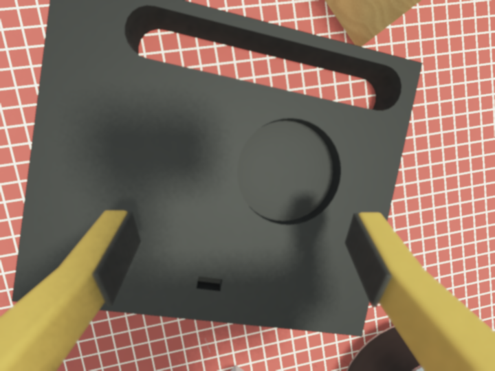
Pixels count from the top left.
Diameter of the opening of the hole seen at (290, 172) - 47 mm
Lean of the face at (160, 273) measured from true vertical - 90°
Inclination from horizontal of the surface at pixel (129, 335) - 0°
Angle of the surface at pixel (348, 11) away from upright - 0°
